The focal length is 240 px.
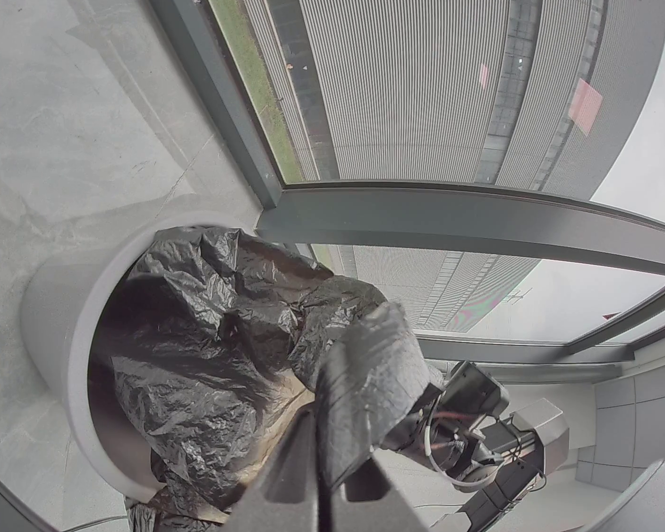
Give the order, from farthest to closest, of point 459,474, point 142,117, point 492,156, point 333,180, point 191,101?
1. point 333,180
2. point 492,156
3. point 191,101
4. point 142,117
5. point 459,474

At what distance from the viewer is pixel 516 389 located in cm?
181.7

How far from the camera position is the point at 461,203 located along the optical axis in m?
0.569

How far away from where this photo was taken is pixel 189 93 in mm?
362

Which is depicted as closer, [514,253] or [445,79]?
[445,79]

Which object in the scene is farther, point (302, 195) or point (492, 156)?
point (302, 195)

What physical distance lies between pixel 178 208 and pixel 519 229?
74.0cm

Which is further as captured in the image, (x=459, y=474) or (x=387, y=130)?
(x=387, y=130)

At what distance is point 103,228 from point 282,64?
0.433 meters

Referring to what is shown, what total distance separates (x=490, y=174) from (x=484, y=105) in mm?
193

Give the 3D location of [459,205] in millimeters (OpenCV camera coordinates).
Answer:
(315, -151, 566)

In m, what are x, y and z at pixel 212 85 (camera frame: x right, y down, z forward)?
(-0.222, -0.347, 0.372)

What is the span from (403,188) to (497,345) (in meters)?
1.760

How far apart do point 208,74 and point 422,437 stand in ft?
2.074

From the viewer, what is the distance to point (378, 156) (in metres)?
0.575

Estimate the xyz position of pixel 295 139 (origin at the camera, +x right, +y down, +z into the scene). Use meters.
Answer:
(-0.087, -0.312, 0.561)

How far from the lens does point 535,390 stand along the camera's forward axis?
178.2cm

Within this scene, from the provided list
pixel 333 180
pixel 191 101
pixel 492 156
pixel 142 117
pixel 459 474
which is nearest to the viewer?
pixel 459 474

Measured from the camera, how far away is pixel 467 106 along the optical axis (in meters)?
0.408

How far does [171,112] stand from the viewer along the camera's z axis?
13.06 inches

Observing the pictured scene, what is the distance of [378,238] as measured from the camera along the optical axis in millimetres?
584

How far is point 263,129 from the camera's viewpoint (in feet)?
1.767

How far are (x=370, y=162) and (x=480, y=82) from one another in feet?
1.020
